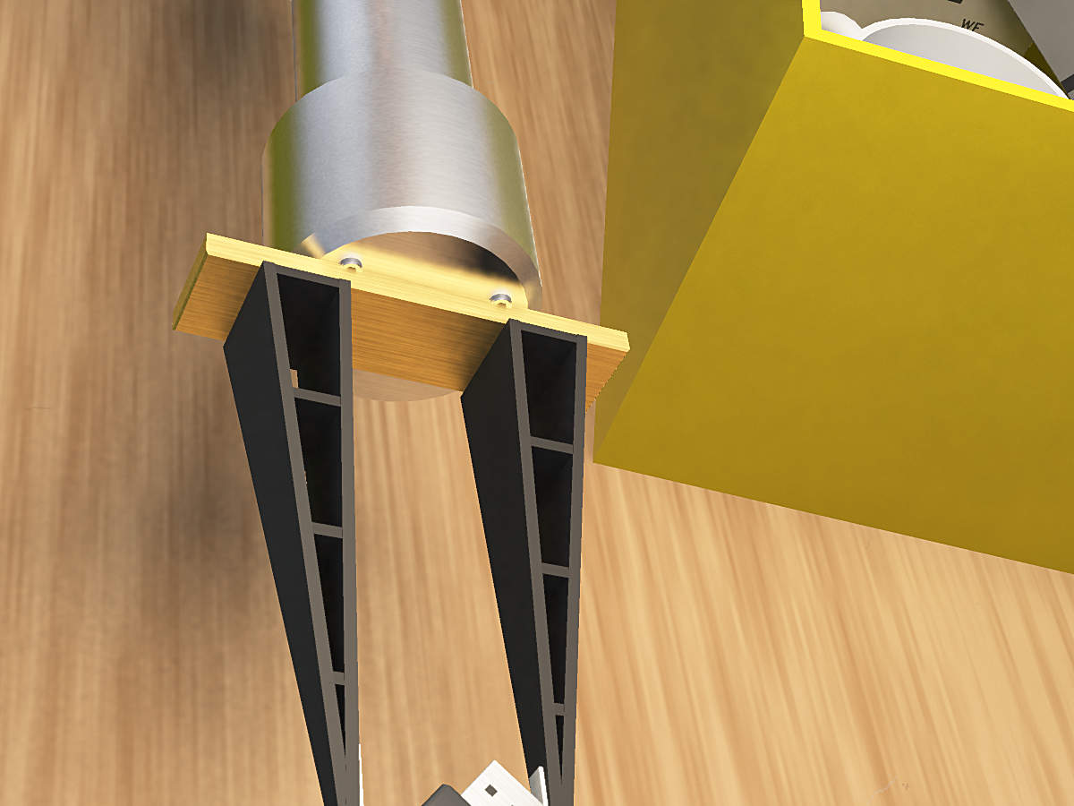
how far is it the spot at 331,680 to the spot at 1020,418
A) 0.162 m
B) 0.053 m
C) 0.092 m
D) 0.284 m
D
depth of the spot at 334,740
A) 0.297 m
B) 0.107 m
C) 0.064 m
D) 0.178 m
A
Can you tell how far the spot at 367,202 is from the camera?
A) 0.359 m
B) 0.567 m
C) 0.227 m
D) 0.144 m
A
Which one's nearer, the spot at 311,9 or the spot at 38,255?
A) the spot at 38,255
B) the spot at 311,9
B
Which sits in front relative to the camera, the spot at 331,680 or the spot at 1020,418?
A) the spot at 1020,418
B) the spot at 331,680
B
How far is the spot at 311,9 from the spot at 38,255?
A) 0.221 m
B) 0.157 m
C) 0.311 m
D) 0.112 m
B
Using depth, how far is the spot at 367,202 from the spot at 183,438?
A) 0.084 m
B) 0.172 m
B
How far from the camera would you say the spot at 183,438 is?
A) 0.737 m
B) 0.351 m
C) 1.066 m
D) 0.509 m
D
